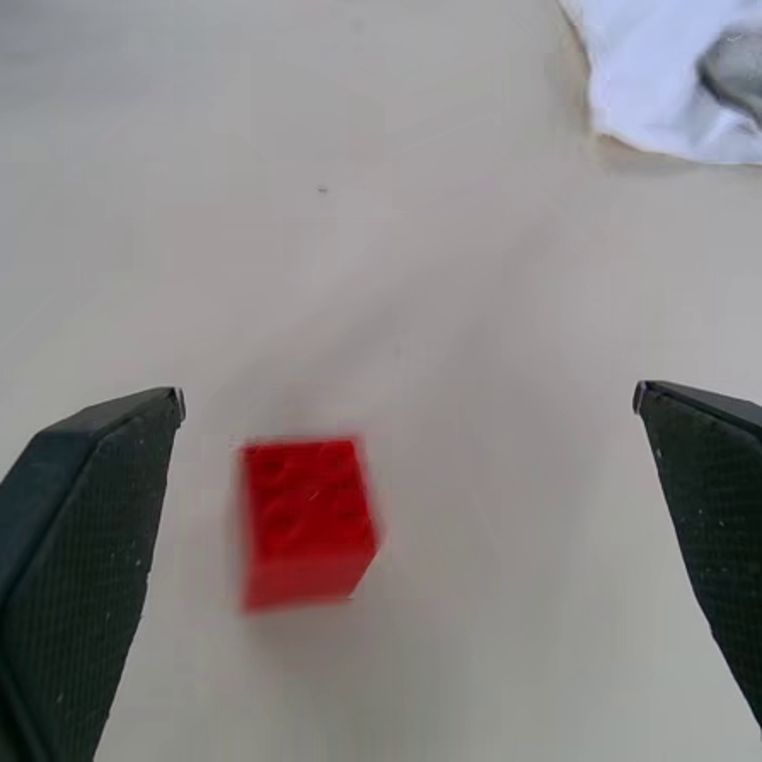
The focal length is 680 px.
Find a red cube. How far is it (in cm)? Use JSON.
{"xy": [304, 519], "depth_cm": 16.4}
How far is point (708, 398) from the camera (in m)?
0.089
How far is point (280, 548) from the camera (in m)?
0.160
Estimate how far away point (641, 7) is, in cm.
42.9
